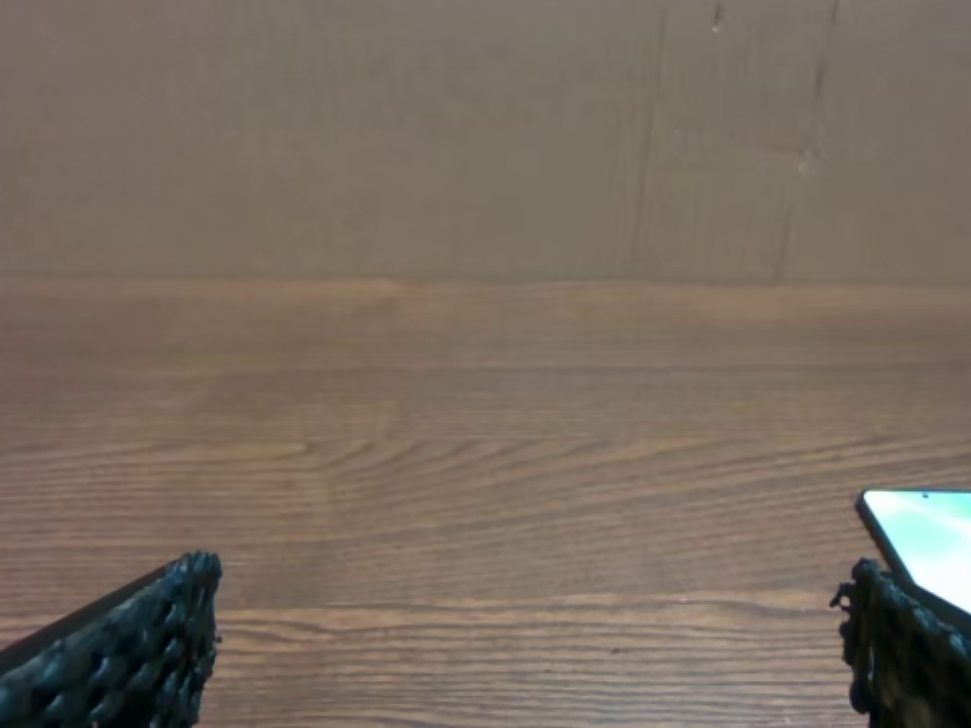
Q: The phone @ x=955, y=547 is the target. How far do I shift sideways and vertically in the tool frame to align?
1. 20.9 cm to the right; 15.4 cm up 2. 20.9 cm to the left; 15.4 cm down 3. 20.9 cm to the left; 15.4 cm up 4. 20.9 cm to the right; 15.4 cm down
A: 4
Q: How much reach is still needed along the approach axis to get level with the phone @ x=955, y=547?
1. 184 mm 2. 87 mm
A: 1
